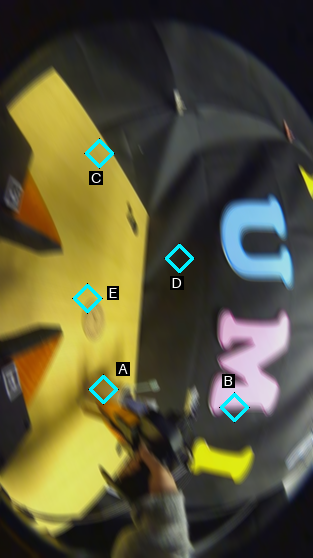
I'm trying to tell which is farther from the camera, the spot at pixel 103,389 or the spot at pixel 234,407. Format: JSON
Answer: {"answer": "spot at pixel 234,407"}
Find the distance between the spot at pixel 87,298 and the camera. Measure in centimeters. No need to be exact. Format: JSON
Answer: {"answer_cm": 39}
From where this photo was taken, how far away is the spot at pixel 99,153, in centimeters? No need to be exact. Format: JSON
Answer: {"answer_cm": 39}
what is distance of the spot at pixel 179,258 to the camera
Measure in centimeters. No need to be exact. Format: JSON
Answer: {"answer_cm": 69}
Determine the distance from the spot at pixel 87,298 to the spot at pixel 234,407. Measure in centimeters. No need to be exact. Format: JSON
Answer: {"answer_cm": 64}
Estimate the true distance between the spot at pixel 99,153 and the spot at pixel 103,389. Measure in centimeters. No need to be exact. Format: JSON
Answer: {"answer_cm": 60}
